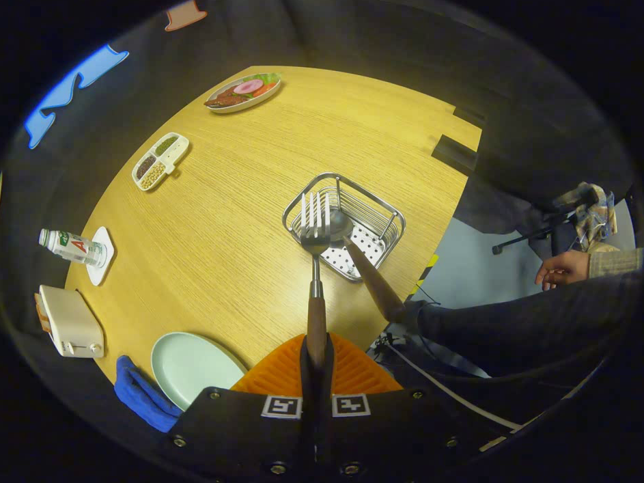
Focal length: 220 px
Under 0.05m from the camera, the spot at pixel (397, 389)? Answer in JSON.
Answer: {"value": false}
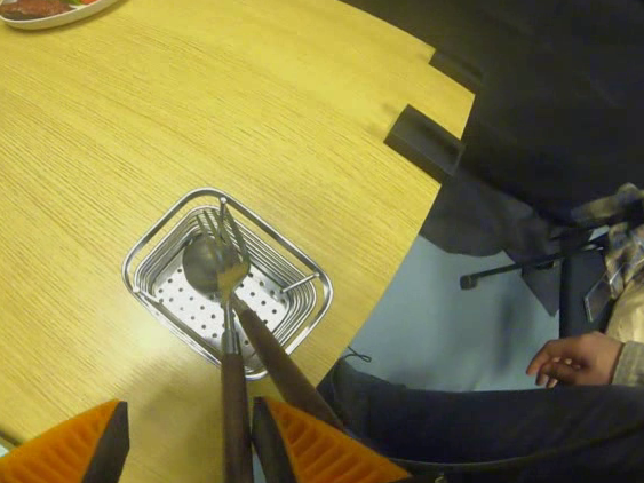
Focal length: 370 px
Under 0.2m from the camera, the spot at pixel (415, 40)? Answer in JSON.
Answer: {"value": false}
